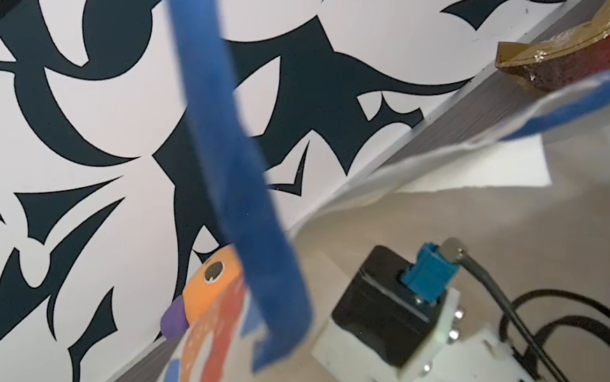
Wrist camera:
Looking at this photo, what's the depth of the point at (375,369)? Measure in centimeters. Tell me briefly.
The camera is separated from the point at (375,369) by 18.4cm.
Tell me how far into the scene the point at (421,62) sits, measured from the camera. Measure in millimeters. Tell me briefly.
From the viewpoint of this photo, the point at (421,62) is 614mm away.
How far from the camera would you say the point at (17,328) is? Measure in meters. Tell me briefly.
The point at (17,328) sits 0.460m from the camera.
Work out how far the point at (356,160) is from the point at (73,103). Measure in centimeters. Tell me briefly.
The real-world distance between the point at (356,160) and the point at (73,103) is approximately 34.8cm.
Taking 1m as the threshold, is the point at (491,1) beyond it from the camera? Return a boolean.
false
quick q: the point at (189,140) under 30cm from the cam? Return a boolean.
false
